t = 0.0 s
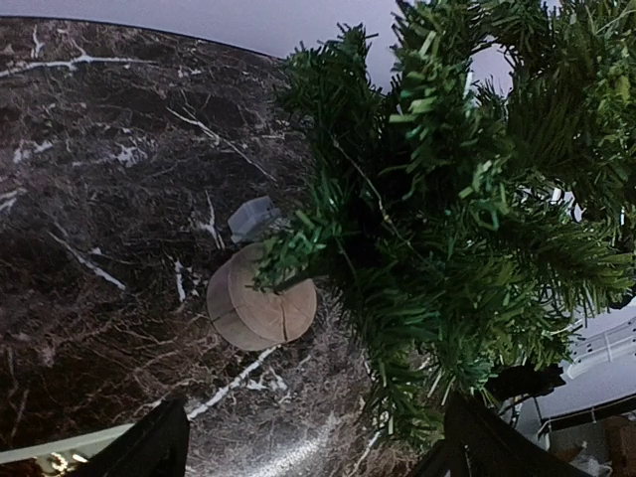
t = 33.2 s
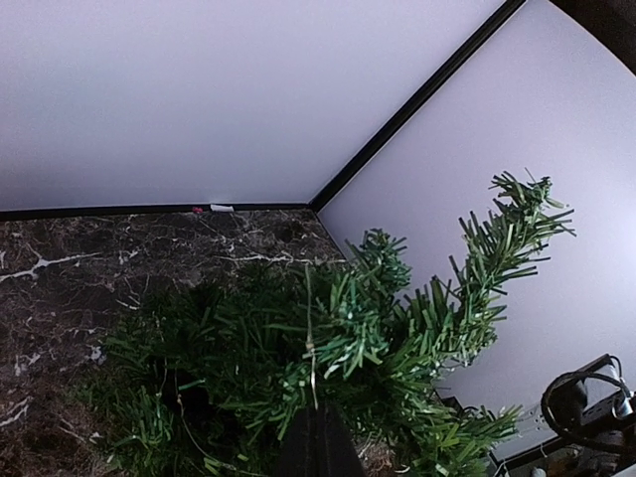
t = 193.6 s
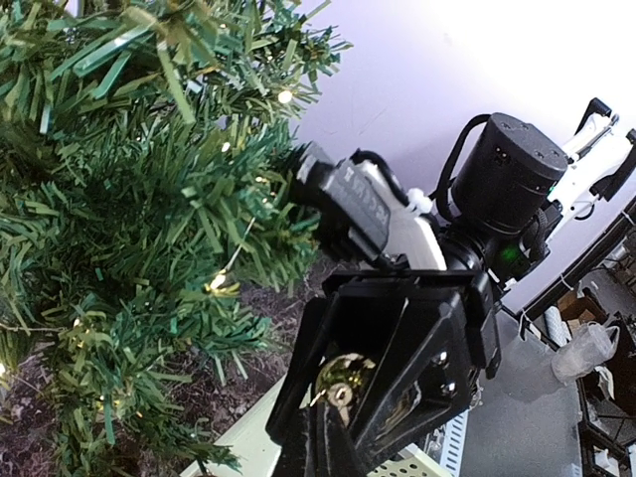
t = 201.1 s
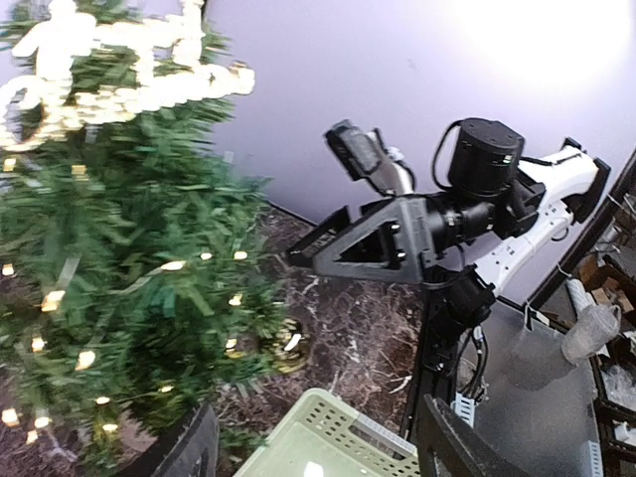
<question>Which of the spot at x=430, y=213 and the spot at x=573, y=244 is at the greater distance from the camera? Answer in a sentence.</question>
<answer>Of the pair the spot at x=430, y=213 and the spot at x=573, y=244, the one farther out is the spot at x=573, y=244.</answer>
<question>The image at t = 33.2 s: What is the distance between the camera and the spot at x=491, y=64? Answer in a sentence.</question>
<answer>The photo places the spot at x=491, y=64 at a depth of 730 mm.</answer>
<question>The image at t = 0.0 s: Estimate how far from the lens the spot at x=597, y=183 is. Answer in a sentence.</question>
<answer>Looking through the camera, the spot at x=597, y=183 is about 96 mm away.</answer>
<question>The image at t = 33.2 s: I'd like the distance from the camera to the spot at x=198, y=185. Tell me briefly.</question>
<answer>The spot at x=198, y=185 is at a depth of 687 mm.</answer>
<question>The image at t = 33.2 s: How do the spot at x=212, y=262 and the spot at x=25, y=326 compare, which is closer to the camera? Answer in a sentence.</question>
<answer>For the spot at x=212, y=262 versus the spot at x=25, y=326, closer to the camera is the spot at x=25, y=326.</answer>
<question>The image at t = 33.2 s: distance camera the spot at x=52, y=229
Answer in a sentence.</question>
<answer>The camera's distance to the spot at x=52, y=229 comes out to 439 mm.</answer>
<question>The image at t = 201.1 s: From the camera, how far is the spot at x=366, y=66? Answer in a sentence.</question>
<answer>Looking through the camera, the spot at x=366, y=66 is about 613 mm away.</answer>
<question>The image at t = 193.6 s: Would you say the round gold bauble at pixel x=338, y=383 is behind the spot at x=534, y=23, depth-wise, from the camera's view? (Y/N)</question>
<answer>N</answer>
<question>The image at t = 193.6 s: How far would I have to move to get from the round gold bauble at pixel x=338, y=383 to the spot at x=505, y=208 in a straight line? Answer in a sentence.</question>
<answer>Taking depth into account, the round gold bauble at pixel x=338, y=383 and the spot at x=505, y=208 are 137 mm apart.</answer>
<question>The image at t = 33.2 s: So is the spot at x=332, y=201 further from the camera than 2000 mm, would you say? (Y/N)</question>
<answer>N</answer>
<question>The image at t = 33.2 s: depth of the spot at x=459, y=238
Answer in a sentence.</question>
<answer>The range from the camera to the spot at x=459, y=238 is 840 mm.</answer>
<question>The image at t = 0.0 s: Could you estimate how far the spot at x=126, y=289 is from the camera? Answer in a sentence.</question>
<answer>The photo places the spot at x=126, y=289 at a depth of 262 mm.</answer>
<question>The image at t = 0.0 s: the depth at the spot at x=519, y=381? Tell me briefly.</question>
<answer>The spot at x=519, y=381 sits 533 mm from the camera.</answer>
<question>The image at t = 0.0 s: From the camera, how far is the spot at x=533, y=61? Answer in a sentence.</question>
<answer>The z-distance from the camera to the spot at x=533, y=61 is 116 mm.</answer>
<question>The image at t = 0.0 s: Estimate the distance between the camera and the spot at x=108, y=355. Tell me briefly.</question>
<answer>The spot at x=108, y=355 sits 229 mm from the camera.</answer>
